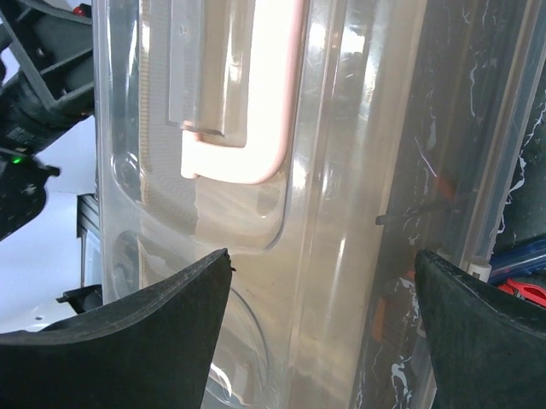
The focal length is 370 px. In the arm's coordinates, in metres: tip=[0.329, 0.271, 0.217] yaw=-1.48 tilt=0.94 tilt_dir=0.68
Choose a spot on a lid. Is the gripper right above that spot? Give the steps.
Lid: at (372, 91)
Going straight down, the gripper lands at: (307, 251)
Error right in the image ≈ 0.032 m
Error up in the image ≈ 0.058 m
Image right, in the arm's axes = (cos(yaw), sin(yaw)) = (cos(-1.48), sin(-1.48)) = (0.091, -0.996)
Image up, in the arm's axes = (-sin(yaw), cos(yaw)) = (0.996, 0.091)
Move = error right × image right + error up × image up = 0.032 × (0.091, -0.996) + 0.058 × (0.996, 0.091) = (0.061, -0.027) m
Target = tip + move = (0.329, 0.271) + (0.061, -0.027) = (0.390, 0.244) m
Length of the move = √(0.061² + (-0.027)²) = 0.067 m
Lined up (within 0.02 m)? 0.067 ≥ 0.02, so no
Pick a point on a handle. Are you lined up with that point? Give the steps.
Handle: at (246, 165)
Going straight down, the gripper lands at: (307, 251)
Error right in the image ≈ -0.022 m
Error up in the image ≈ 0.034 m
Image right, in the arm's axes = (cos(yaw), sin(yaw)) = (cos(-1.48), sin(-1.48)) = (0.091, -0.996)
Image up, in the arm's axes = (-sin(yaw), cos(yaw)) = (0.996, 0.091)
Move = error right × image right + error up × image up = -0.022 × (0.091, -0.996) + 0.034 × (0.996, 0.091) = (0.032, 0.025) m
Target = tip + move = (0.329, 0.271) + (0.032, 0.025) = (0.361, 0.296) m
Length of the move = √(0.032² + 0.025²) = 0.041 m
Lined up (within 0.02 m)? 0.041 ≥ 0.02, so no
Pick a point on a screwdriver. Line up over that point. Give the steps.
Screwdriver: at (540, 255)
Going straight down, the gripper lands at: (307, 251)
Error right in the image ≈ 0.065 m
Error up in the image ≈ -0.034 m
Image right, in the arm's axes = (cos(yaw), sin(yaw)) = (cos(-1.48), sin(-1.48)) = (0.091, -0.996)
Image up, in the arm's axes = (-sin(yaw), cos(yaw)) = (0.996, 0.091)
Move = error right × image right + error up × image up = 0.065 × (0.091, -0.996) + (-0.034) × (0.996, 0.091) = (-0.028, -0.068) m
Target = tip + move = (0.329, 0.271) + (-0.028, -0.068) = (0.301, 0.203) m
Length of the move = √((-0.028)² + (-0.068)²) = 0.074 m
Lined up before moving (within 0.02 m)? 0.074 ≥ 0.02, so no
